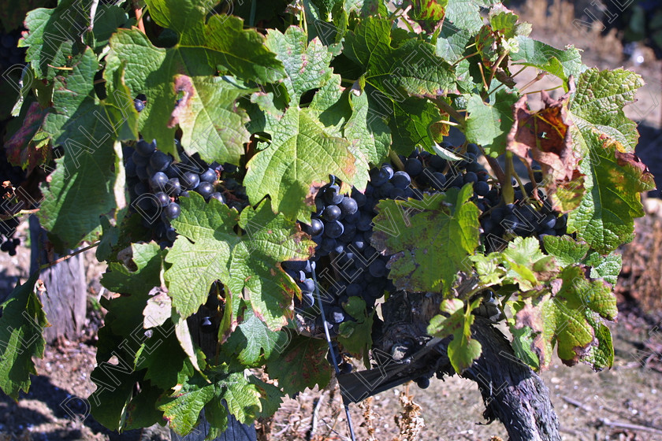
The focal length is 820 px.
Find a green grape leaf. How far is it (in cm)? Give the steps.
Position in the image: (83, 153)
Edges: (72, 246), (91, 50)
Span in pixels = sqrt((91 - 72)^2 + (246 - 50)^2) = 197 px
True span ≈ 14.0 cm
Depth = focal length * true span / span in pixels = 820 * 14.0 / 197 = 58.3 cm
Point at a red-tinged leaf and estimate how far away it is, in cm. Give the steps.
Position in the image: (548, 147)
Edges: (525, 95), (575, 207)
Span in pixels = sqrt((575 - 525)^2 + (207 - 95)^2) = 123 px
True span ≈ 8.8 cm
Depth = focal length * true span / span in pixels = 820 * 8.8 / 123 = 58.7 cm
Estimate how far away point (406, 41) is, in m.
0.619
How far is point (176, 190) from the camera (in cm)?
61.3
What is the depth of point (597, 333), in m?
0.639
